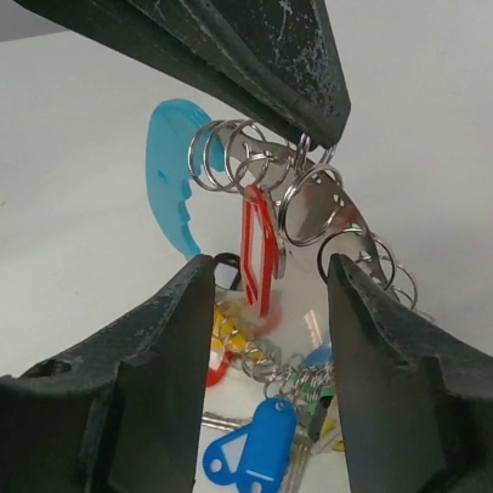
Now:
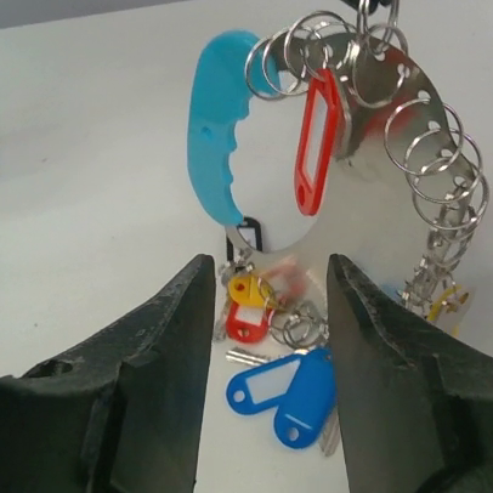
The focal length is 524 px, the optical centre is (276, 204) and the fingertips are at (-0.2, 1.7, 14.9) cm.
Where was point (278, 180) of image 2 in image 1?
[232, 230]
